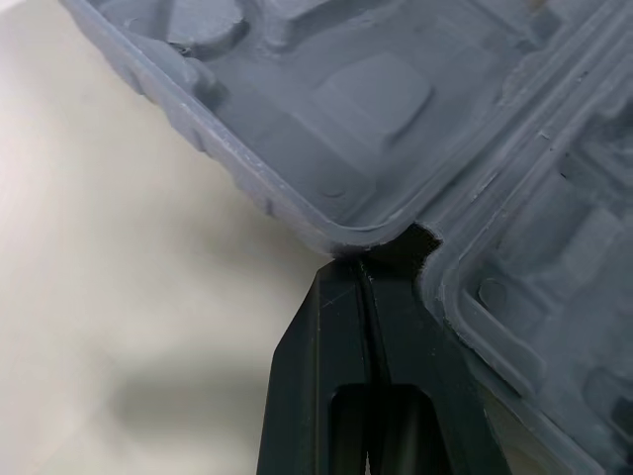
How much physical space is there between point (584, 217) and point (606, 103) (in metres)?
0.038

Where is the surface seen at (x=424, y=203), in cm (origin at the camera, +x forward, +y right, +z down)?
(9.0, 2.5, -0.8)

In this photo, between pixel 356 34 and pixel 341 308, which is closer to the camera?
pixel 341 308

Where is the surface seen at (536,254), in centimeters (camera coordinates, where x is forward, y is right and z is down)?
(10.6, 6.0, 0.5)

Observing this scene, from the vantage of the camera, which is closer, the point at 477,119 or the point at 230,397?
the point at 230,397

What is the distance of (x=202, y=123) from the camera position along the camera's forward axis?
90mm

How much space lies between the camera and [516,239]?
0.345 ft

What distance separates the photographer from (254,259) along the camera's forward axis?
9.7cm

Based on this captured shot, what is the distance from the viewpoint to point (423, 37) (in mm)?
132

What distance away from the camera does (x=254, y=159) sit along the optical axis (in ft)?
0.293

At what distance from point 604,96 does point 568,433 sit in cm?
10.0

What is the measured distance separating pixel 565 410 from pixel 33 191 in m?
0.139

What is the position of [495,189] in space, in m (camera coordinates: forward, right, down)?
(0.096, 0.044, -0.012)

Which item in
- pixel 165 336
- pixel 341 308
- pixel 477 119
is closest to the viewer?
pixel 341 308

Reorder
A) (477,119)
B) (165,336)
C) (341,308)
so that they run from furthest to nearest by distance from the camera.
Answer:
(477,119) > (165,336) > (341,308)

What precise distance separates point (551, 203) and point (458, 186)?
0.126 ft

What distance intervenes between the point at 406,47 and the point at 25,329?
0.439 feet

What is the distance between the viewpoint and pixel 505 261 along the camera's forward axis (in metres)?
0.102

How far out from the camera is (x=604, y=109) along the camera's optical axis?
119mm

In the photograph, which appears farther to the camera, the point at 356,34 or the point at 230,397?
the point at 356,34

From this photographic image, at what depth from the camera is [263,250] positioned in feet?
0.321

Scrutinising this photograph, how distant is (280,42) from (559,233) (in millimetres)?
99

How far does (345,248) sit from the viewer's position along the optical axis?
0.084 meters
